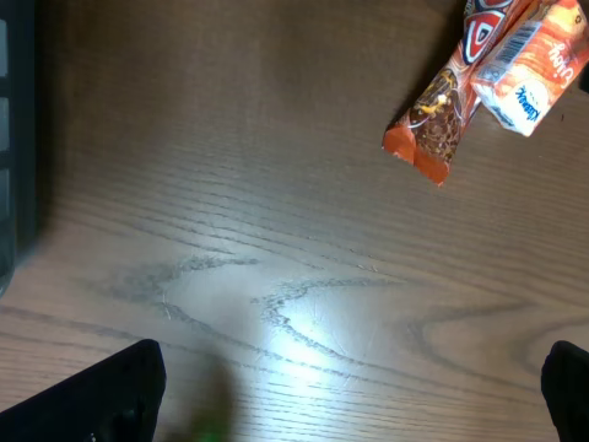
[INFO] remaining stroke from fingertips to the orange packet at (529, 68): 7.1 inches
[INFO] fingers-to-orange packet at (529, 68) vertical offset, gripper frame: up by 2.0 inches
[INFO] sideways offset of the orange packet at (529, 68) from fingertips: right by 4.2 inches
